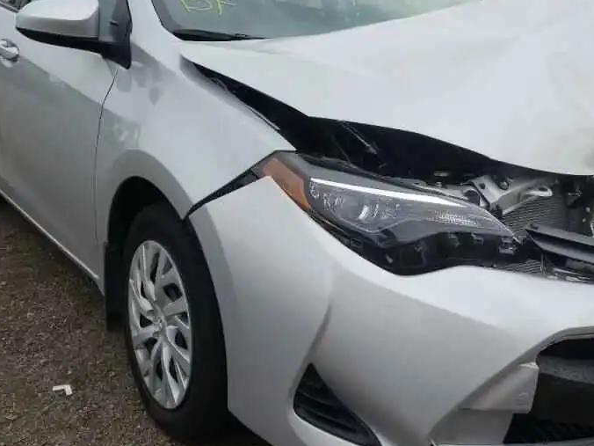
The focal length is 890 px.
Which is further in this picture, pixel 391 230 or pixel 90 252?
pixel 90 252

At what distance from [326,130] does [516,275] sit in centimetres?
64

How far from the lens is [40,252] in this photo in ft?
14.6

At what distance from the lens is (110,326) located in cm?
317

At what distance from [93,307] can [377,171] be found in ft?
6.16

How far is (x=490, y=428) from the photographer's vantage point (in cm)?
212

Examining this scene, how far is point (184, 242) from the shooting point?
2.52 metres

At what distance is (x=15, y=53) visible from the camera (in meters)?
3.77

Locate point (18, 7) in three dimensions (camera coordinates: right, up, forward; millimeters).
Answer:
(-1220, 950, 4009)

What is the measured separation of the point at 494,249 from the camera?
2116 millimetres

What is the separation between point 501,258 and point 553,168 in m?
0.37

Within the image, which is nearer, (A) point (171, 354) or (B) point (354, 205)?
(B) point (354, 205)

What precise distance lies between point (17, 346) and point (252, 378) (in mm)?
1502

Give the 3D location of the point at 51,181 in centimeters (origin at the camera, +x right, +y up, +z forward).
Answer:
(-94, 16, 351)

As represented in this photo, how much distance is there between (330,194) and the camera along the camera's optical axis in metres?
2.18

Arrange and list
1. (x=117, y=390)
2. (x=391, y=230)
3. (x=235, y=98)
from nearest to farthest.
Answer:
(x=391, y=230) → (x=235, y=98) → (x=117, y=390)

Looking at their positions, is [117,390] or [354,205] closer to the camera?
[354,205]

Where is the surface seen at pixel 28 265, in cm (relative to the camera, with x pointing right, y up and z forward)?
(-125, -20, 430)

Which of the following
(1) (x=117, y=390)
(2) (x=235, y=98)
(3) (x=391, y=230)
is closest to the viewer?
(3) (x=391, y=230)

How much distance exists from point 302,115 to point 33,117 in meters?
1.64

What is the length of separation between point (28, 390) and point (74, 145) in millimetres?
865

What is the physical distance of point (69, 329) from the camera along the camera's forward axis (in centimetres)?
363

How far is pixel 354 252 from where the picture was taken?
210 cm
